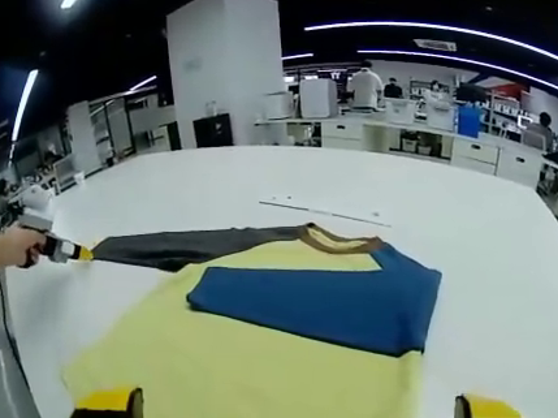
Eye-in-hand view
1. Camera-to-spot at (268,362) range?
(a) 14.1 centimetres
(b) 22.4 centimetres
b
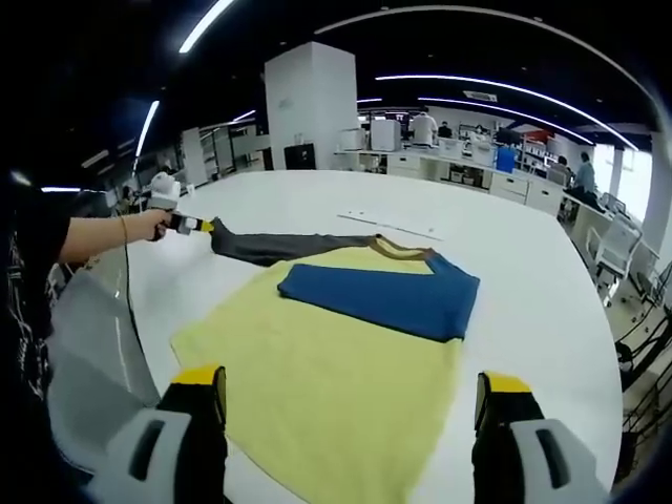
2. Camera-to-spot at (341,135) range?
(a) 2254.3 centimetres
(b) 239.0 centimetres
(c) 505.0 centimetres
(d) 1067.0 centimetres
b
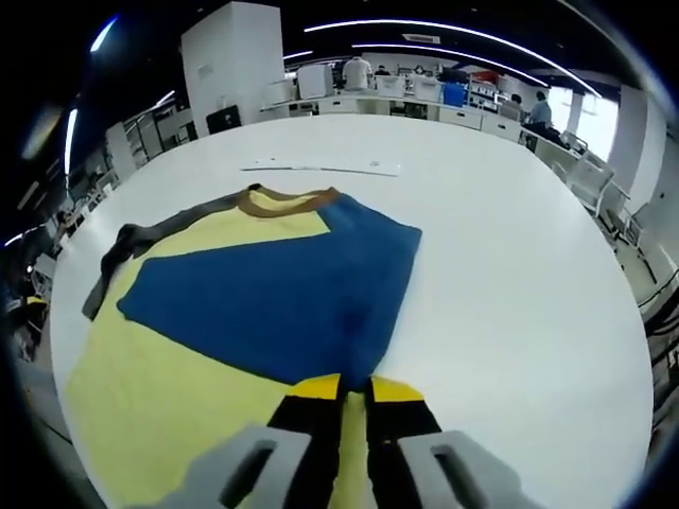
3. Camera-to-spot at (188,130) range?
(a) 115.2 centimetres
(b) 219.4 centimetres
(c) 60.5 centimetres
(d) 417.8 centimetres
b
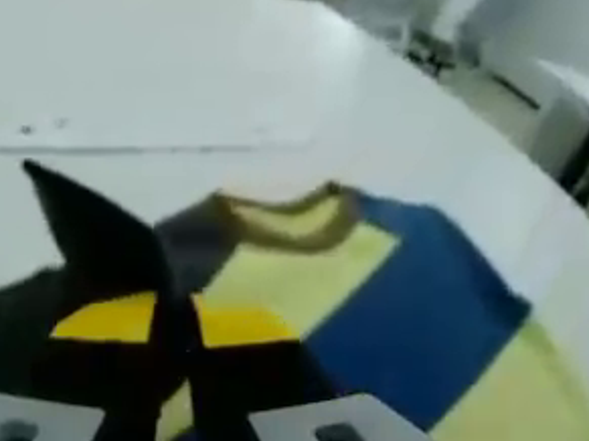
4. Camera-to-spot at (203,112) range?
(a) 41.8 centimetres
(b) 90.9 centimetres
a
